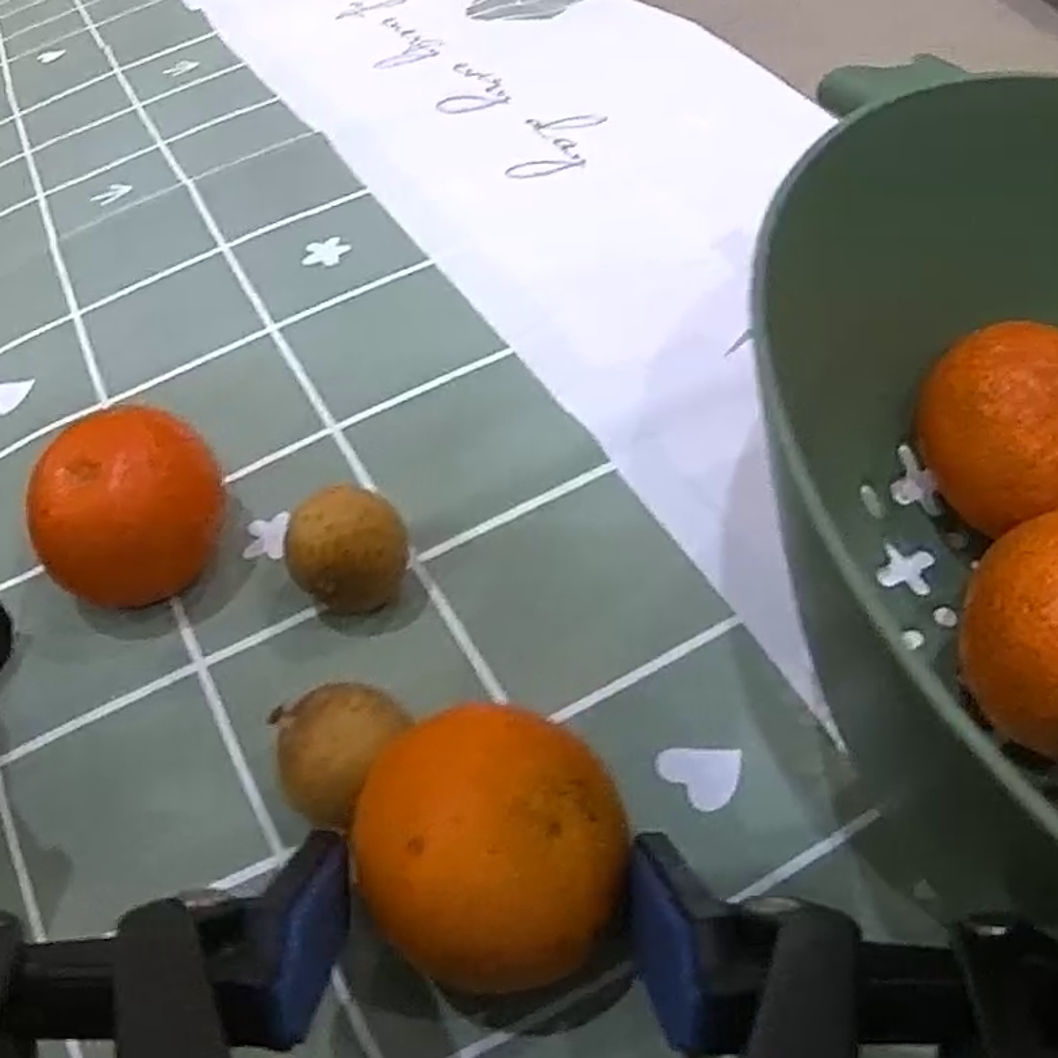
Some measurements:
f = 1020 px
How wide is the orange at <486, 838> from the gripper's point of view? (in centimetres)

It's about 3.7 cm across.

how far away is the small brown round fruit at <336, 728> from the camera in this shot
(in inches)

I'd say 6.3 in.

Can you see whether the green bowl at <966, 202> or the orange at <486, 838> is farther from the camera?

the green bowl

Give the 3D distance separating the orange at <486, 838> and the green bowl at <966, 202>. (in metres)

The distance is about 0.150 m.

